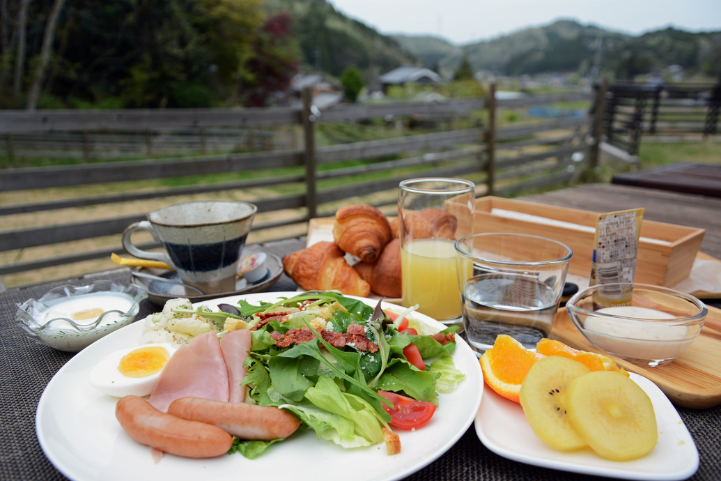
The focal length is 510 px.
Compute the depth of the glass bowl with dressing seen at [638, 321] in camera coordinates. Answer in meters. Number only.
0.344
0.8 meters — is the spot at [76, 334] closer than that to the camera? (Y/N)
Y
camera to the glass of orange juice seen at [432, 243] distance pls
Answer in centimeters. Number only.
44.1
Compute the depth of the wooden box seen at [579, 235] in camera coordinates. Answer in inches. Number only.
20.5
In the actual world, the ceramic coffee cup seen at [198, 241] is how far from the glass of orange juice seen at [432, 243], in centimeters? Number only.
20.3
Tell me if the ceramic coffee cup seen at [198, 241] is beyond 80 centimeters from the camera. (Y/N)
N
